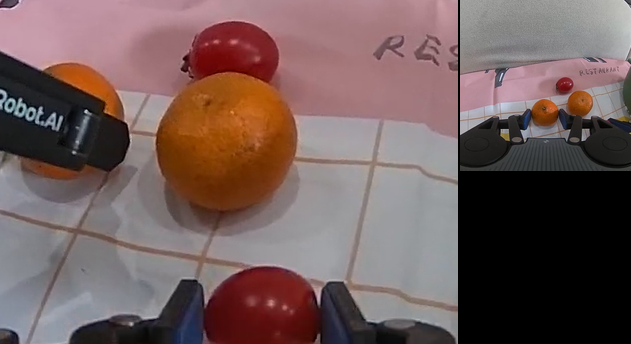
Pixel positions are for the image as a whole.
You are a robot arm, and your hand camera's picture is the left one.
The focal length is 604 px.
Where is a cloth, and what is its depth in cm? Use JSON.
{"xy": [433, 192], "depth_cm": 20.4}
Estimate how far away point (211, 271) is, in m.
0.193
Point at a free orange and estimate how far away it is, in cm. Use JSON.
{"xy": [226, 140], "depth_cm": 18.7}
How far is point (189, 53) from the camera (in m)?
0.242
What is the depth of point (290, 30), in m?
0.272
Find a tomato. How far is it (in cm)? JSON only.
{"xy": [234, 50], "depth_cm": 23.3}
